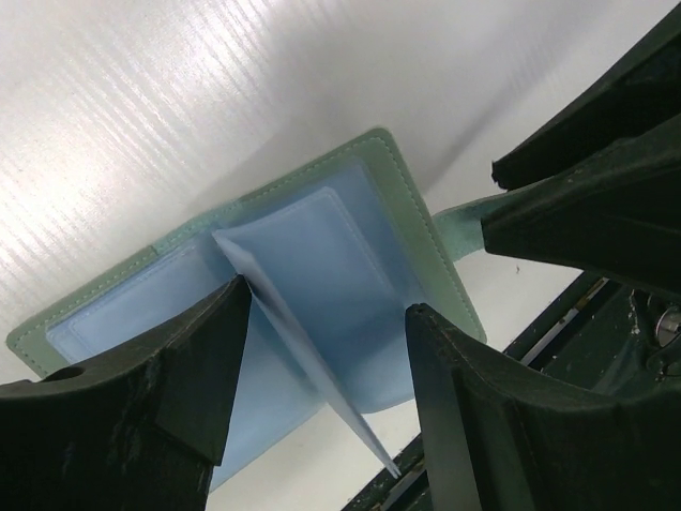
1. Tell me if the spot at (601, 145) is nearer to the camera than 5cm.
No.
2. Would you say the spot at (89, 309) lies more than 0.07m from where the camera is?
Yes.
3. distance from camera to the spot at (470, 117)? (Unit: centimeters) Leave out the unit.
19.8
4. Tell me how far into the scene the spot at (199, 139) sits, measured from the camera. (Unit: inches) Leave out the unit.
6.2
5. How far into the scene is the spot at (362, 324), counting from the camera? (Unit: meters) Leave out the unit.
0.153
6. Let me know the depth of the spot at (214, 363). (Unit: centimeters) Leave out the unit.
11.4
